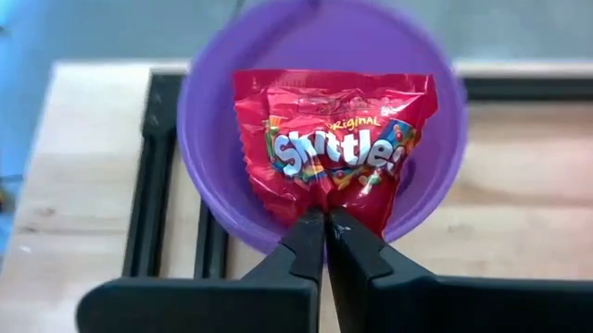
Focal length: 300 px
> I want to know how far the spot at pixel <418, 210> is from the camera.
Roughly 138 mm.
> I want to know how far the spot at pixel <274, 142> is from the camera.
Roughly 113 mm.
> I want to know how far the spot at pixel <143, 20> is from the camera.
Roughly 1368 mm.
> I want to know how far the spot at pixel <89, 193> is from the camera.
Roughly 260 mm.
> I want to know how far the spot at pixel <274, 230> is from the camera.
Roughly 138 mm.
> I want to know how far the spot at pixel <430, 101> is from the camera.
Roughly 118 mm.
